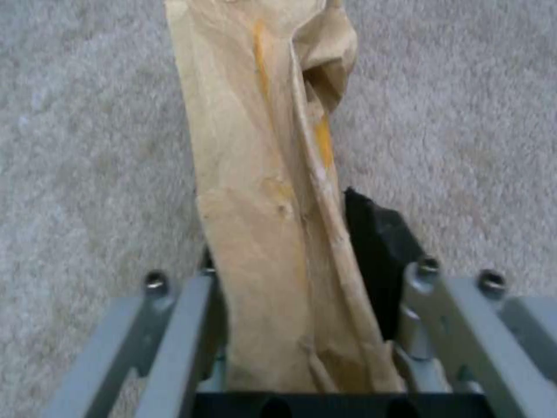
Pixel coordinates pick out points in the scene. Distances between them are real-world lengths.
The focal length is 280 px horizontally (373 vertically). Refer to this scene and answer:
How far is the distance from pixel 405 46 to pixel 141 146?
179mm

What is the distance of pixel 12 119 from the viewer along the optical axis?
5.75 inches

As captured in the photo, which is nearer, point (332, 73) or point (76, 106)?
point (332, 73)

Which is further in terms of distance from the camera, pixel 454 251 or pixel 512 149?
pixel 512 149

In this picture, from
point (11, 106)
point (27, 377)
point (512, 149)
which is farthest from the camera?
point (512, 149)

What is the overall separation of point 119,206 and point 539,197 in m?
0.24

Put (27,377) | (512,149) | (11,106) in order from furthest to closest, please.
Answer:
(512,149)
(11,106)
(27,377)

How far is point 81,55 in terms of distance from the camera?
0.534 ft

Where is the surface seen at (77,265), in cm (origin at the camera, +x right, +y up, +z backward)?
(-9.3, -1.8, -12.9)

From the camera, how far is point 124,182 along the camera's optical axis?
0.14 m

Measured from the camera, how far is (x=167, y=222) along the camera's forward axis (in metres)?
0.14

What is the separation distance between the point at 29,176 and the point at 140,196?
5.4 centimetres

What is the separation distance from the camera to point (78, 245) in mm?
131

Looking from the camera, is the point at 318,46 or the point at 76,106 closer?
the point at 318,46

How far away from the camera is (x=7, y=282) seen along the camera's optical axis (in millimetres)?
123

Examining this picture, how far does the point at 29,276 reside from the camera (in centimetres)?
12.5

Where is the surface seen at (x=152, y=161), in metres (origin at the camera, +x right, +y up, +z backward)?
(-0.067, 0.020, -0.148)

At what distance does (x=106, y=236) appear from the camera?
134 millimetres

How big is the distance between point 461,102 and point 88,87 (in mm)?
230

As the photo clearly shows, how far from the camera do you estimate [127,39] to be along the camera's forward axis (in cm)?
17.0

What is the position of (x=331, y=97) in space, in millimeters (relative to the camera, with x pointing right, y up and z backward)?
(25, 41, -137)

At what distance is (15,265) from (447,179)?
224 mm

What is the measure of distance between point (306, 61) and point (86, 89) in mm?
124
